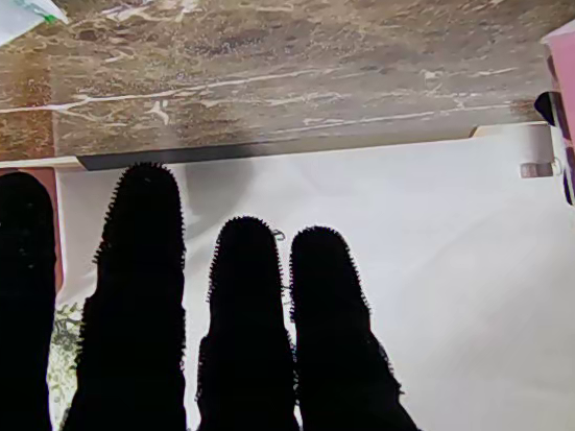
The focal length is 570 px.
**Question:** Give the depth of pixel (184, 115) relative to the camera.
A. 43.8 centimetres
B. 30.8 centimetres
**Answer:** A. 43.8 centimetres

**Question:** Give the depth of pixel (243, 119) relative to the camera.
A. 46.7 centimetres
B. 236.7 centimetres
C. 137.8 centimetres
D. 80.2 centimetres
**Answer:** A. 46.7 centimetres

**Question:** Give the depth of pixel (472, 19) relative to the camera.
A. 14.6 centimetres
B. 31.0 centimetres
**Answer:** B. 31.0 centimetres

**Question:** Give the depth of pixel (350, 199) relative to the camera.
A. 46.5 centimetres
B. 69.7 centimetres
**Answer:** B. 69.7 centimetres

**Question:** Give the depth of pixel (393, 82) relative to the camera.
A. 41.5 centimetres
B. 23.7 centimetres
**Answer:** A. 41.5 centimetres

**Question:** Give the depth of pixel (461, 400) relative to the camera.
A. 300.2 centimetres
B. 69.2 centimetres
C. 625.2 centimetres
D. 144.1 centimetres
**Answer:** B. 69.2 centimetres

